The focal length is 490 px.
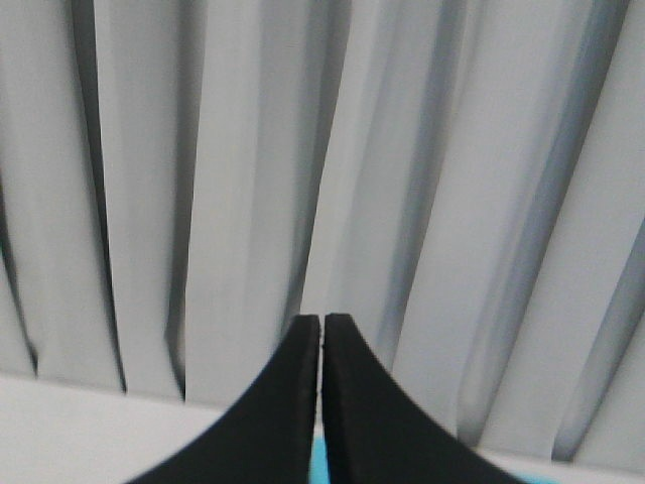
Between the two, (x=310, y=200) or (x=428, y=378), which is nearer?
(x=310, y=200)

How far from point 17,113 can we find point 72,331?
0.26 metres

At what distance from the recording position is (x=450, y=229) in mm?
479

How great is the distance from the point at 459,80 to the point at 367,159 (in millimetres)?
106

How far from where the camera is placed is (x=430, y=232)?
0.49 metres

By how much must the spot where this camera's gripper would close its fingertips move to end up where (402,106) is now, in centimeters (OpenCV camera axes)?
(6.9, -14.5, 33.0)

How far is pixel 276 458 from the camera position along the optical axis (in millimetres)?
61

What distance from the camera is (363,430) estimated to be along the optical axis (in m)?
0.07

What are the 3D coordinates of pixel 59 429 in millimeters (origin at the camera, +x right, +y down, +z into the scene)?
(-310, 230, 580)

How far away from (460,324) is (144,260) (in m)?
0.34

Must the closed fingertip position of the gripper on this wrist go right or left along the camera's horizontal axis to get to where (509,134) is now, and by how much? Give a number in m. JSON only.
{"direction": "right", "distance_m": 0.159}

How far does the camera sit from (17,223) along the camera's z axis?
55.3 cm

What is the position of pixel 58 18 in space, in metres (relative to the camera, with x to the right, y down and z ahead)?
(-0.233, -0.185, 0.434)

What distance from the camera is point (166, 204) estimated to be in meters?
0.51

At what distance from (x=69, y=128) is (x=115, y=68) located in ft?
0.29

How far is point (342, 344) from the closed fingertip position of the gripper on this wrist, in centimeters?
2.2

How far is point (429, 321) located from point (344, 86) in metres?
0.26

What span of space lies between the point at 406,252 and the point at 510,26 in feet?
0.75

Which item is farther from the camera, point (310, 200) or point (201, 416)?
point (201, 416)

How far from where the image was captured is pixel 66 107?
1.557ft

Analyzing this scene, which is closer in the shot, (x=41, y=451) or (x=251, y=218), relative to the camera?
(x=251, y=218)

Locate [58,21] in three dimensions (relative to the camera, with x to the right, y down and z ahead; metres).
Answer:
(-0.234, -0.183, 0.435)

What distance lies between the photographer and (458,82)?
1.444 feet

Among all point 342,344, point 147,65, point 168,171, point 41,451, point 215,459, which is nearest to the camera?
point 215,459

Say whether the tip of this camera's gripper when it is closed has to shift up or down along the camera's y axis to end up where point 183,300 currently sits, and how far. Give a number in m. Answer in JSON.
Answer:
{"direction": "down", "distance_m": 0.047}

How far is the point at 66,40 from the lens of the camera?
1.451 ft

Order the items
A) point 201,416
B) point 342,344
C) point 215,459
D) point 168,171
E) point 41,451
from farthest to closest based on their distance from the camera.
point 201,416 → point 41,451 → point 168,171 → point 342,344 → point 215,459
